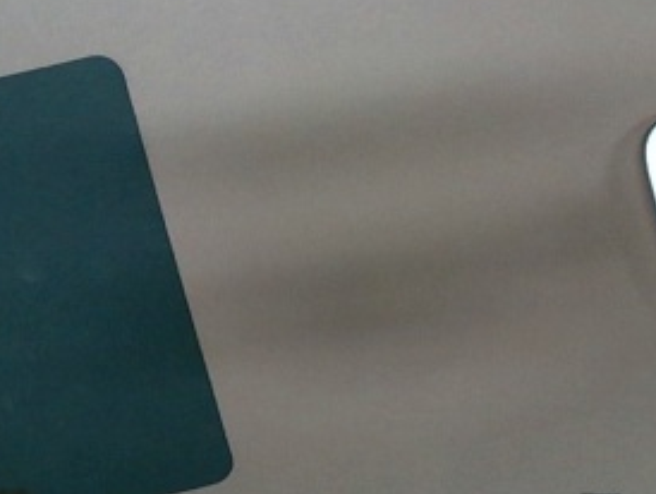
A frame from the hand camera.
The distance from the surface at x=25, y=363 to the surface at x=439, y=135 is 21.3 cm.
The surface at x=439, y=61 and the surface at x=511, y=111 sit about 4.0 cm from each other.
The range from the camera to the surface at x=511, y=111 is 41.1 cm.
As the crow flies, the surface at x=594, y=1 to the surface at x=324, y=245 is 16.3 cm.
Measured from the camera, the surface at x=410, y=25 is 39.7 cm away.
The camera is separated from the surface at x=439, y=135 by 41.2 cm.
